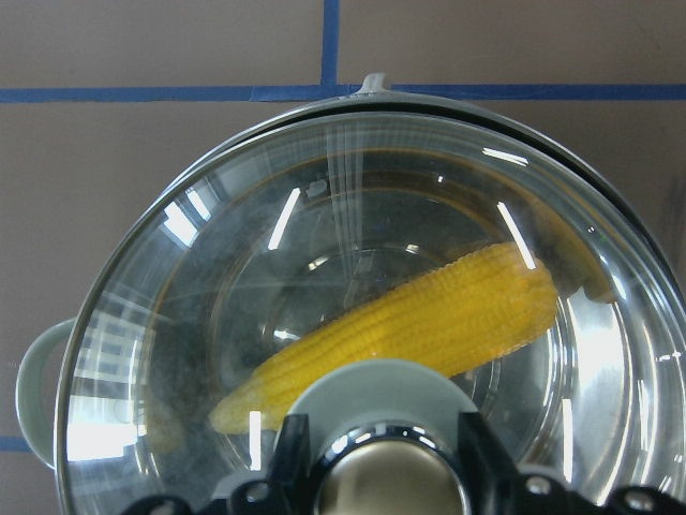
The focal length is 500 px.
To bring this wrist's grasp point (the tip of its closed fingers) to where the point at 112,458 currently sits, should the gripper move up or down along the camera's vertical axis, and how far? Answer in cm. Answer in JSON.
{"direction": "down", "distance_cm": 2.4}

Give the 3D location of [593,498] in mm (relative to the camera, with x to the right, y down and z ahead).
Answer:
(104, 104, 210)

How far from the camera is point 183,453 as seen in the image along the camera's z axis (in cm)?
22.7

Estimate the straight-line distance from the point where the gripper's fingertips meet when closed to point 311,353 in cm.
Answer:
8.6

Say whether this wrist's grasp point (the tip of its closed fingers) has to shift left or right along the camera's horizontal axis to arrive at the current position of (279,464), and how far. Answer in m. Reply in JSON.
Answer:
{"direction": "left", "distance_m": 0.028}

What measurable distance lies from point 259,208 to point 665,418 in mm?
187

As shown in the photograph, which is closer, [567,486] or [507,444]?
[567,486]

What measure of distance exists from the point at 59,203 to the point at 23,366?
0.509 feet

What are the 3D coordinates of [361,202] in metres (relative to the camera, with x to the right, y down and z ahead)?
(0.006, -0.025, 0.239)

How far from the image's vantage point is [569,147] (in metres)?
0.313

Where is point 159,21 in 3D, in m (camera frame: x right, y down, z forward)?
(-0.125, -0.153, 0.325)

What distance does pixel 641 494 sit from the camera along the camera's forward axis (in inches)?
4.03

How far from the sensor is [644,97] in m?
0.309

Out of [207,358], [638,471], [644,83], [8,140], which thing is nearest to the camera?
[638,471]

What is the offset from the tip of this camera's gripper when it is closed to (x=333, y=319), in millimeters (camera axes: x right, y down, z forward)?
(-19, -25, 105)

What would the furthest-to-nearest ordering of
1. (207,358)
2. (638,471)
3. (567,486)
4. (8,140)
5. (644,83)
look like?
(8,140) > (644,83) > (207,358) > (638,471) > (567,486)

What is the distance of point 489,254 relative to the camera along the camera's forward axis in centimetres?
23.1

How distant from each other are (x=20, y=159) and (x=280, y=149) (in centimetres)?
23.5

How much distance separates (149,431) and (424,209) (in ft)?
0.528

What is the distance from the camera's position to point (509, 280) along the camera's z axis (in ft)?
0.738

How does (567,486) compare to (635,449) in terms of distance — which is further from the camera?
(635,449)

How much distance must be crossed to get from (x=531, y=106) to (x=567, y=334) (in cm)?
15.6

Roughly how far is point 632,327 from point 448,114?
11.3 centimetres

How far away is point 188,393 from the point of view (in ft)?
0.770

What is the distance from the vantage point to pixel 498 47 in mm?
313

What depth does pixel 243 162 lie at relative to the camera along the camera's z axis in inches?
7.87

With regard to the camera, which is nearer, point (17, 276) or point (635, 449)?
point (635, 449)
